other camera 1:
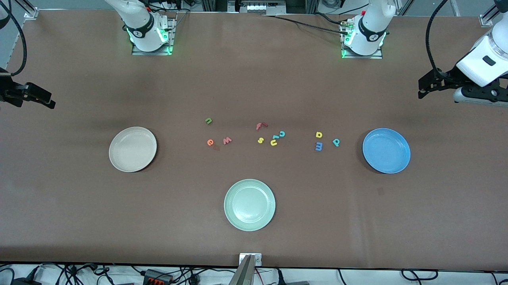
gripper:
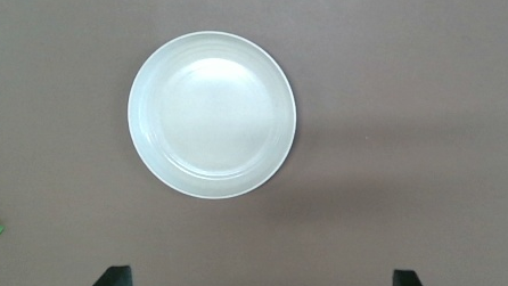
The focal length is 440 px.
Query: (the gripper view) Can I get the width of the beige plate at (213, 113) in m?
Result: 0.20 metres
